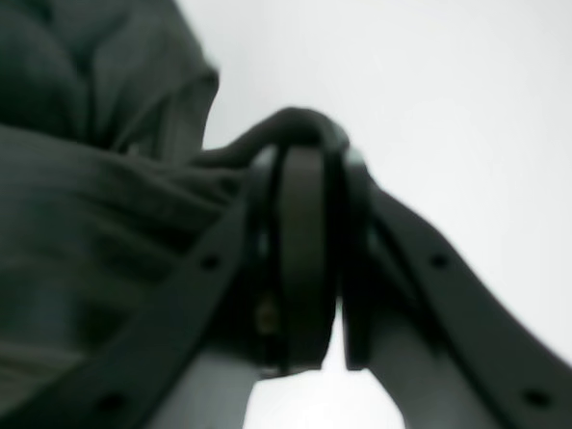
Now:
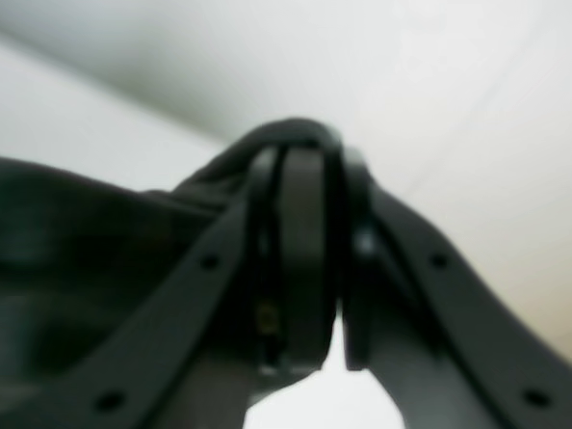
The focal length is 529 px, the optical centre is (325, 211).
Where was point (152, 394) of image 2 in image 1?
on the gripper
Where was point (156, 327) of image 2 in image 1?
on the gripper
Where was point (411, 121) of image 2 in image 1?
out of view
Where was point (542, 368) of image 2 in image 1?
on the gripper
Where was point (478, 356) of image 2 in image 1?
on the gripper
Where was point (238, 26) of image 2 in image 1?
out of view
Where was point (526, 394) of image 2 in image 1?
on the gripper
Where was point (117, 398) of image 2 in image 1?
on the gripper
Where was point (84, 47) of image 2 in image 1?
out of view
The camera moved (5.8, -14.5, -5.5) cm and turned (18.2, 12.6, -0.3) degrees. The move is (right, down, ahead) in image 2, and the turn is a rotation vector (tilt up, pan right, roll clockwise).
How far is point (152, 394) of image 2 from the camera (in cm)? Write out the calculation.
Same point in image 1: it moves with the camera, so can't triangulate
Depth by eye ≈ 5.9 cm
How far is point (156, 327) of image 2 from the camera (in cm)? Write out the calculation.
Same point in image 1: it moves with the camera, so can't triangulate
Depth by eye ≈ 7.1 cm
